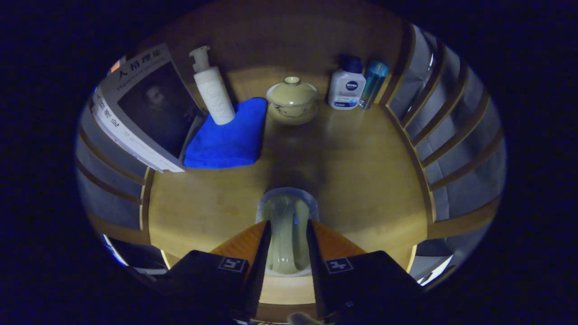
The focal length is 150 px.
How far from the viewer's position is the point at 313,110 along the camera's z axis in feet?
0.760

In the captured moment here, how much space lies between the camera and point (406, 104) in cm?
18.7

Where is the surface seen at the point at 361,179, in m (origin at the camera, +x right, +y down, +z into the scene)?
(0.097, 0.024, 0.190)

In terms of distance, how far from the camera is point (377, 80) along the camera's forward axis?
18.6 cm

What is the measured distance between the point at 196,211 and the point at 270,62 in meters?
0.294

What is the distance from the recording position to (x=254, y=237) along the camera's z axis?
10.5 cm

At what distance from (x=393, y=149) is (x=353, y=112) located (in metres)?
0.114

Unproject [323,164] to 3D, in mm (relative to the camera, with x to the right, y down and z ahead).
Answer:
(42, -1, 203)

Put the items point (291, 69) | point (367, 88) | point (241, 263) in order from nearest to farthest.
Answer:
point (241, 263), point (291, 69), point (367, 88)

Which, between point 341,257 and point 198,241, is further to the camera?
point 198,241

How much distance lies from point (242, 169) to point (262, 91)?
0.172 m

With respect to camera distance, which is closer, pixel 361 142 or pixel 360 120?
pixel 361 142

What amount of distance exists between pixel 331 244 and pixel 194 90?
344mm

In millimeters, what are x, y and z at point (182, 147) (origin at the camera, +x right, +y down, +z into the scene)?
(-200, -36, 204)

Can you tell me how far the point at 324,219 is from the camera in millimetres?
167

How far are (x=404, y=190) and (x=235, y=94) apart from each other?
35.6cm

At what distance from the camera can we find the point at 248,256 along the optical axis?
0.250 ft

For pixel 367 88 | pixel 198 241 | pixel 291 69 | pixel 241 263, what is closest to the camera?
pixel 241 263

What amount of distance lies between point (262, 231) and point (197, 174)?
0.159 meters

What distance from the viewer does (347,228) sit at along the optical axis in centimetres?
15.9

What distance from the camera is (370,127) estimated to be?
23.6 centimetres

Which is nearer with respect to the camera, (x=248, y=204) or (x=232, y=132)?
(x=248, y=204)

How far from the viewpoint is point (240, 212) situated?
172 mm
